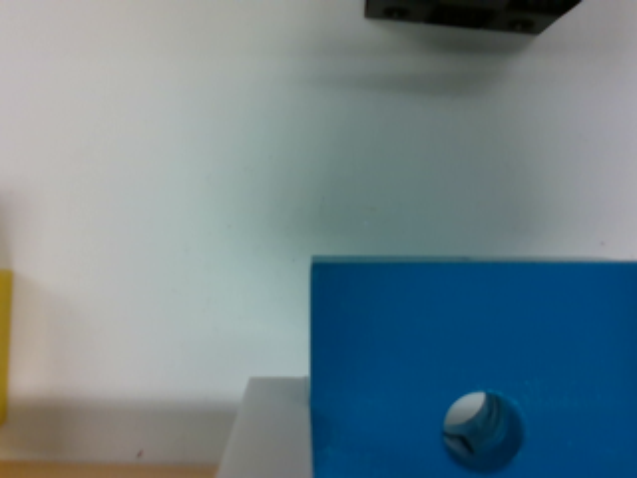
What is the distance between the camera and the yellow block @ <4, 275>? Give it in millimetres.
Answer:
196 millimeters
